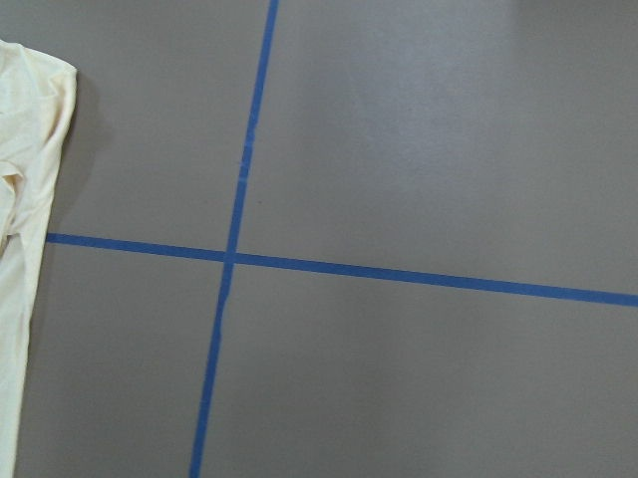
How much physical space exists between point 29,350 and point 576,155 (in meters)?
0.549

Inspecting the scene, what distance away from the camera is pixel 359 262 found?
426 millimetres

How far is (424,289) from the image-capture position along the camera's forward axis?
1.358 feet

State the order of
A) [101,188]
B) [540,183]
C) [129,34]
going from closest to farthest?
[540,183] < [101,188] < [129,34]

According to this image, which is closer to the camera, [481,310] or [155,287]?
[481,310]

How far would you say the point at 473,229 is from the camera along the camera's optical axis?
42.1 cm

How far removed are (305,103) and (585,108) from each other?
26.8 cm

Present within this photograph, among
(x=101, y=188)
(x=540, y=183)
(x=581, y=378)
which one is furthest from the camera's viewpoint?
(x=101, y=188)

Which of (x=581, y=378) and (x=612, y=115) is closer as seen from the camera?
(x=581, y=378)

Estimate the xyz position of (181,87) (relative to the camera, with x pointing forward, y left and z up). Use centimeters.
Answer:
(48.7, 14.6, 15.9)

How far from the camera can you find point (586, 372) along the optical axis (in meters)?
0.385

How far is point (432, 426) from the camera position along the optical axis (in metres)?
0.388

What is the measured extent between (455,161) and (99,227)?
35.6 centimetres

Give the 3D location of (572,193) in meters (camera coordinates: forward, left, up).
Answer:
(0.418, -0.229, 0.040)

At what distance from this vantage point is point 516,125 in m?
0.438

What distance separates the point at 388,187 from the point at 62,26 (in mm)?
414

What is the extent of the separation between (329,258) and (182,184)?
0.166m

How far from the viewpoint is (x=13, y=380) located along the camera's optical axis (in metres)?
0.435

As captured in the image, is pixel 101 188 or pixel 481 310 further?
pixel 101 188

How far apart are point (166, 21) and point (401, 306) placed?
0.396m

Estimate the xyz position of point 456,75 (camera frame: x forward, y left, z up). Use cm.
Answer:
(45.6, -13.4, 16.1)

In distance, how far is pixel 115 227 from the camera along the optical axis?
1.510 ft

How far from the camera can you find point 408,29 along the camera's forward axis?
18.61 inches
